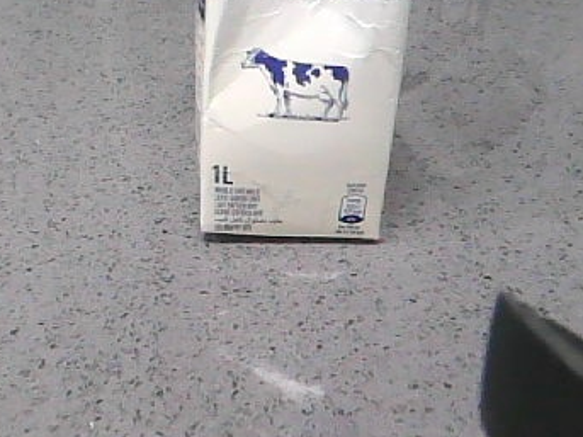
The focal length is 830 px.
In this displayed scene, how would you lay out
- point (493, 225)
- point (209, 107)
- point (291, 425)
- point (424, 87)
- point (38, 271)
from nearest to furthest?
point (291, 425), point (209, 107), point (38, 271), point (493, 225), point (424, 87)

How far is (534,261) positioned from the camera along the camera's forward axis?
346 mm

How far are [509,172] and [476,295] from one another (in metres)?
0.086

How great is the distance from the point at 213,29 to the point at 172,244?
101 mm

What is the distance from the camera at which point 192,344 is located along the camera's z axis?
305 mm

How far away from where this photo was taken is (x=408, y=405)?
28.8cm

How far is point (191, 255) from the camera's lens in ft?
1.121

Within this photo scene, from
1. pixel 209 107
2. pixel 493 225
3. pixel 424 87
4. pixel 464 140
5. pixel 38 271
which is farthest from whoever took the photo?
pixel 424 87

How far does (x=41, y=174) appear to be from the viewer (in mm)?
382

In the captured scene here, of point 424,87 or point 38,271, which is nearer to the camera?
point 38,271

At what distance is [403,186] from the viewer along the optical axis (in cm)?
38.3

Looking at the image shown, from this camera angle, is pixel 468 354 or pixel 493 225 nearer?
pixel 468 354

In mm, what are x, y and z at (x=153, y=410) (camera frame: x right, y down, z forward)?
(-46, 65, 281)

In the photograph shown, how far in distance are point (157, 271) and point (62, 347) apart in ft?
0.168

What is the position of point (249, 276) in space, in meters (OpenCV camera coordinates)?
(-0.017, 0.023, 0.333)

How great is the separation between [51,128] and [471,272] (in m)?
0.216

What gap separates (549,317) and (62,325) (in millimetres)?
183

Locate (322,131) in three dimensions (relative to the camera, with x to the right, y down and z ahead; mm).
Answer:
(11, -32, 311)

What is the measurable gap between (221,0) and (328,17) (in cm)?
3.7

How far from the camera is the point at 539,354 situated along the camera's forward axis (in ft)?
0.331

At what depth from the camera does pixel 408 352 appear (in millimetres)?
306

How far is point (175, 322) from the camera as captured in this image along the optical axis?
312 millimetres

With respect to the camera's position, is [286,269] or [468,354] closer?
[468,354]
